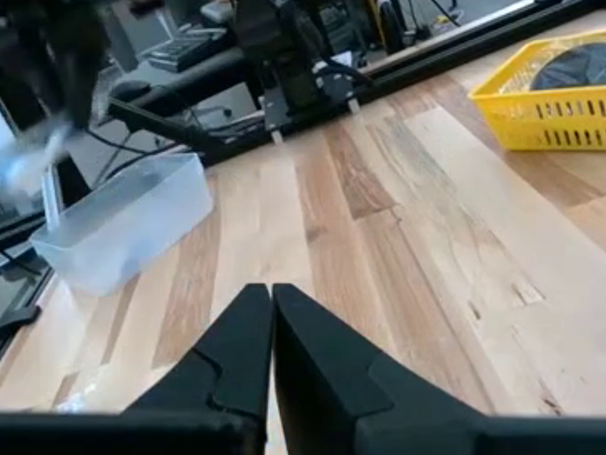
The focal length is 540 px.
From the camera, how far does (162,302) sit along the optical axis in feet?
1.556

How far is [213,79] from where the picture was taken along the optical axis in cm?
109.3

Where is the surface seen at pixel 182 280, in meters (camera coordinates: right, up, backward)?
(-0.113, -0.050, -0.495)

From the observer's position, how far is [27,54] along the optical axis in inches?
13.81

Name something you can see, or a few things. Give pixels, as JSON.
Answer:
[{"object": "wrapper", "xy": [19, 169]}]

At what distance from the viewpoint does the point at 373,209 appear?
0.483 metres

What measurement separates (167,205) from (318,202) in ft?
0.532

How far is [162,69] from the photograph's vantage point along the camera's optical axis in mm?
1215

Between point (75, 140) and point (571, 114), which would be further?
point (571, 114)

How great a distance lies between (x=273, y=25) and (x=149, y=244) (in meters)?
0.314

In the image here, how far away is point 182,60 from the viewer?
115.7 centimetres

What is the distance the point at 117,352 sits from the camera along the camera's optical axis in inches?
16.92

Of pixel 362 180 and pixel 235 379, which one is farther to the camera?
pixel 362 180

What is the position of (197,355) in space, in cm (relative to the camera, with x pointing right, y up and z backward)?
(-1.4, -1.7, -7.1)

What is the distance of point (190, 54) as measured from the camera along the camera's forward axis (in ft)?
3.777

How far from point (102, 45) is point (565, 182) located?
1.148 feet

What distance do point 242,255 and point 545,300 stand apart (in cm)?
25.4

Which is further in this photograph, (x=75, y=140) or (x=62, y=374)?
(x=62, y=374)
